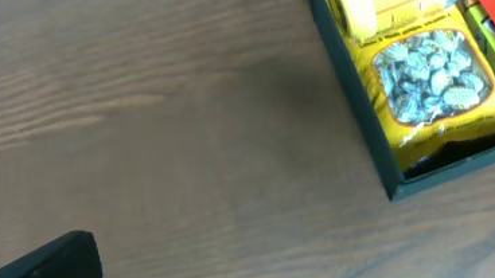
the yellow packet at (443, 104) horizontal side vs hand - right
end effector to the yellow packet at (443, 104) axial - 8.8 inches
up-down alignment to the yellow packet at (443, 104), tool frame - 2.9 inches down
